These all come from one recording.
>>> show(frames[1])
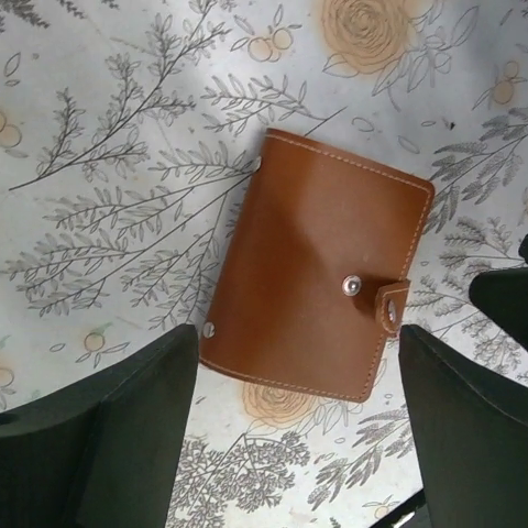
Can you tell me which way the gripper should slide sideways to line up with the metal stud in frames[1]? Right
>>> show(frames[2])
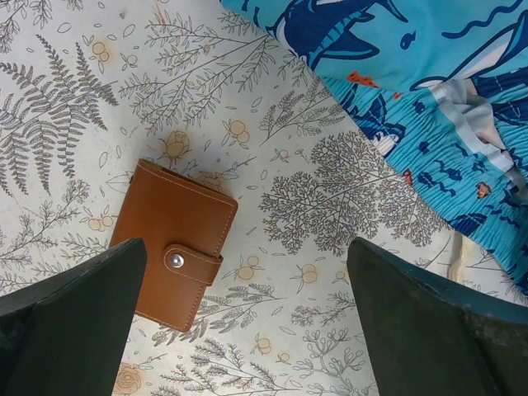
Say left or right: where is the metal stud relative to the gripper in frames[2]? Left
